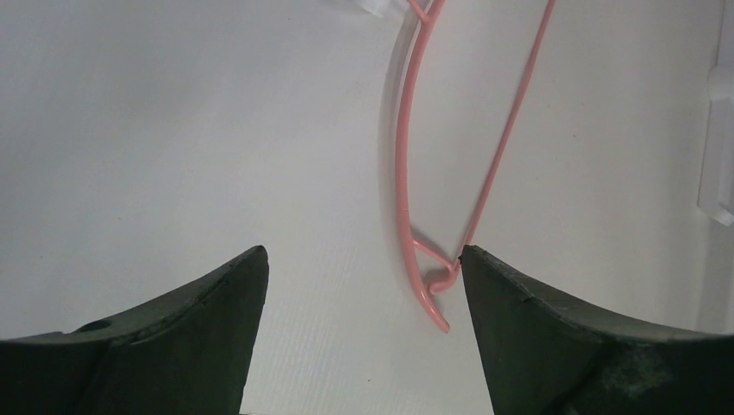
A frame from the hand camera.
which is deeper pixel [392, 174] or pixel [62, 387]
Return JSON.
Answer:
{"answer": "pixel [392, 174]"}
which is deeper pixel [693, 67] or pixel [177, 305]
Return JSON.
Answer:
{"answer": "pixel [693, 67]"}
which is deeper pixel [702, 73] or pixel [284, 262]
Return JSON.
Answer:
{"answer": "pixel [702, 73]"}
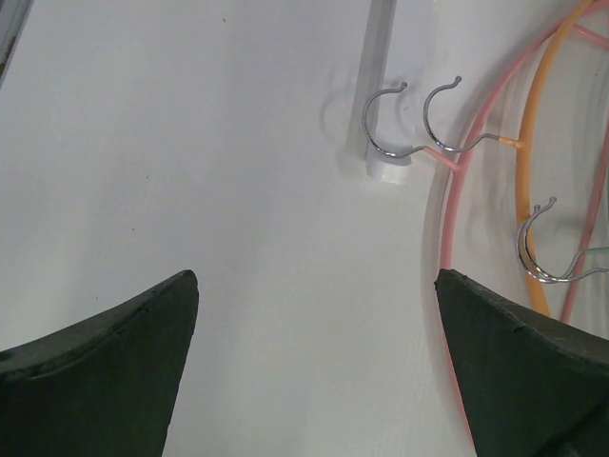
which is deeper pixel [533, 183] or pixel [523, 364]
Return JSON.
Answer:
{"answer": "pixel [533, 183]"}
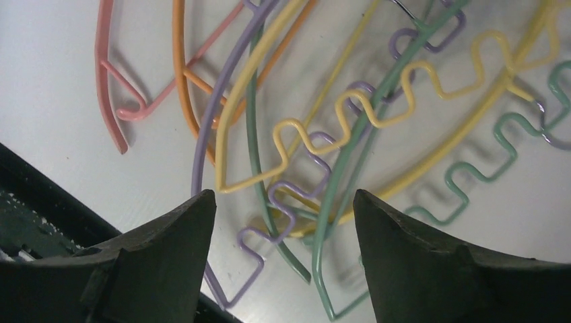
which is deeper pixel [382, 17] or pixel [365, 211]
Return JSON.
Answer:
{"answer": "pixel [382, 17]"}
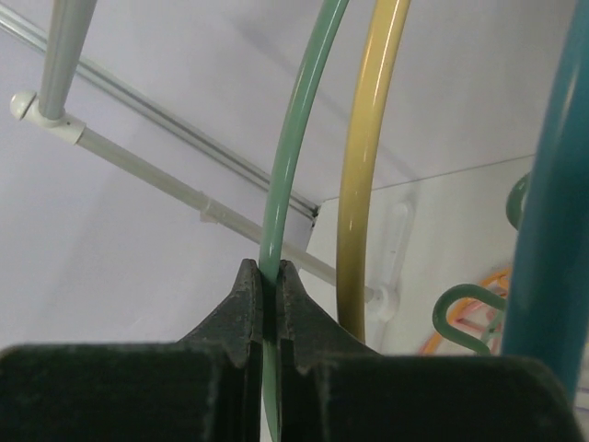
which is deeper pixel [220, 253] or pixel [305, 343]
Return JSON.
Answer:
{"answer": "pixel [220, 253]"}
